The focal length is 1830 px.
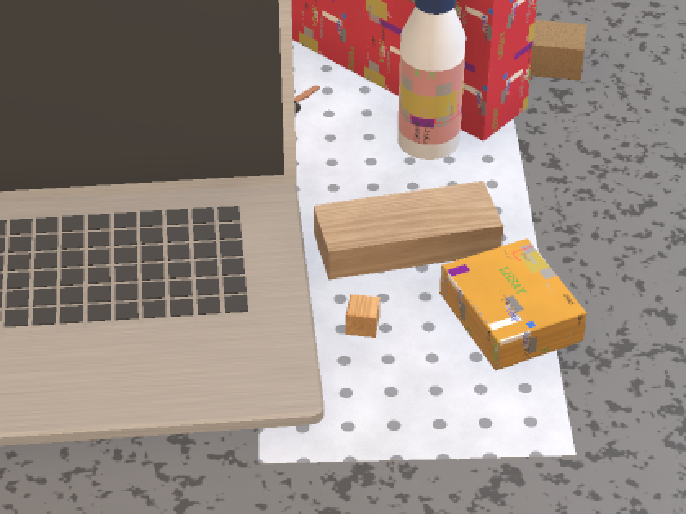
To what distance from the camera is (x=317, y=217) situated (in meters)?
1.32

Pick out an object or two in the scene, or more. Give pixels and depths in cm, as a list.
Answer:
- block (405, 229): 131.2 cm
- bottle (432, 72): 135.4 cm

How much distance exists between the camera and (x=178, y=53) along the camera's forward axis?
1.30 metres

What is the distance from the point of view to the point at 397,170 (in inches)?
55.20

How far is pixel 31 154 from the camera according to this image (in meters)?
1.34

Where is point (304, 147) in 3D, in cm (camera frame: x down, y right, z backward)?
(-8.5, -3.0, -142.2)

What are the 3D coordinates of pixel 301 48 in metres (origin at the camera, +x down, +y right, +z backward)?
(-0.174, -0.035, -1.517)

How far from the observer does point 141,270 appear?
130.1 centimetres

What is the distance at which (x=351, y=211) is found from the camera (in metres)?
1.33

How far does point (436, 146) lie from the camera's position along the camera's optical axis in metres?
1.40

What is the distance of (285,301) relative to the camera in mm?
1279
